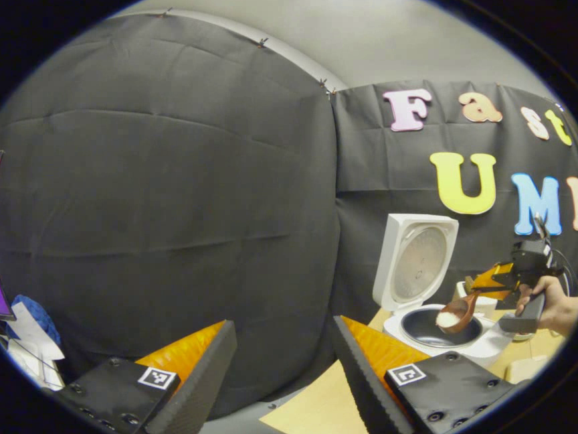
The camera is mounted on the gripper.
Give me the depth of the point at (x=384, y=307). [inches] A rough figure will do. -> 17 in
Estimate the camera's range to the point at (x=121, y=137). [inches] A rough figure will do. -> 16 in
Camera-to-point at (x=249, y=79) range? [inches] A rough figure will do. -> 29 in
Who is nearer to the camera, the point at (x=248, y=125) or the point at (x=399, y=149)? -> the point at (x=248, y=125)
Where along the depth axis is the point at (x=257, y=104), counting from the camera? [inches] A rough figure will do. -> 31 in
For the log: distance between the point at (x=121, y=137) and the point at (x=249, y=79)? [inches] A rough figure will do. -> 24 in
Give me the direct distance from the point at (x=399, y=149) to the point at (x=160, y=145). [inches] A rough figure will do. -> 42 in
